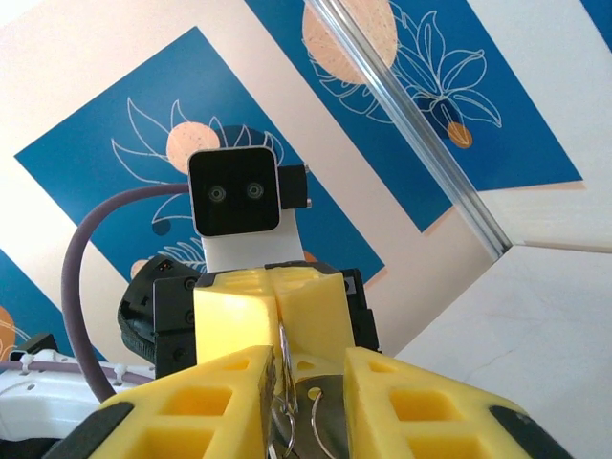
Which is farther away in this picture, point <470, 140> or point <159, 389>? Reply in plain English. Point <470, 140> is further.
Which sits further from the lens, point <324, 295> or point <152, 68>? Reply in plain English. It would be point <152, 68>.
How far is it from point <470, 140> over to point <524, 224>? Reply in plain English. Looks like 204 mm.
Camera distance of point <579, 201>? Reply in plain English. It's roughly 587 mm from the lens.
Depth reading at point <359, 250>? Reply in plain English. About 794 mm from the camera.
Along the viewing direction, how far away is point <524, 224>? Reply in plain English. Point <524, 224> sits about 740 mm away.
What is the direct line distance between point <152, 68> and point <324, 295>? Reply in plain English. Close to 747 mm.
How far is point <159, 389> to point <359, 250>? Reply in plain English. Best guess: 740 mm.
